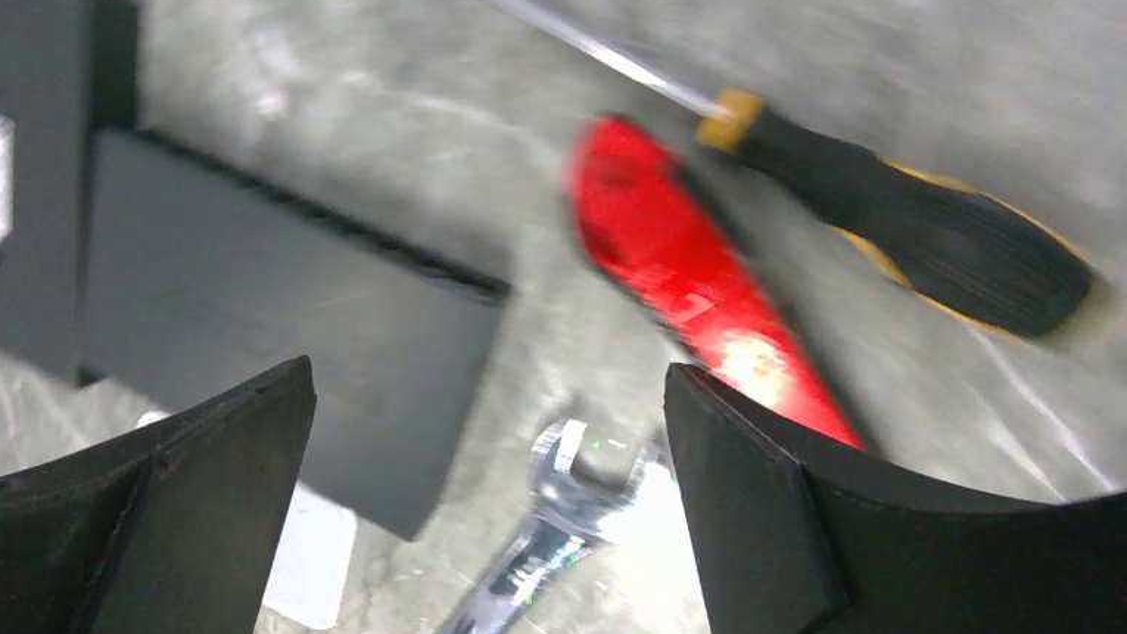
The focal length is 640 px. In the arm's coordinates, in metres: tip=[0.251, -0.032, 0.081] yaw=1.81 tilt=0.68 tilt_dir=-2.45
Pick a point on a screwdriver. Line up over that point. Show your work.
Screwdriver: at (946, 239)
Spot straight below the gripper: (570, 296)
Error right in the picture ≈ 0.100 m
Error up in the picture ≈ 0.029 m
Picture right, in the arm's axes = (cos(yaw), sin(yaw)) = (cos(1.81), sin(1.81)) = (-0.237, 0.972)
Picture up, in the arm's axes = (-sin(yaw), cos(yaw)) = (-0.972, -0.237)
Move = error right · picture right + error up · picture up = 0.100 · (-0.237, 0.972) + 0.029 · (-0.972, -0.237) = (-0.052, 0.090) m
New position = tip + move = (0.251, -0.032) + (-0.052, 0.090) = (0.199, 0.058) m
Length of the move = √((-0.052)² + 0.090²) = 0.104 m
Lined up to begin with (within 0.02 m)? 0.104 ≥ 0.02, so no
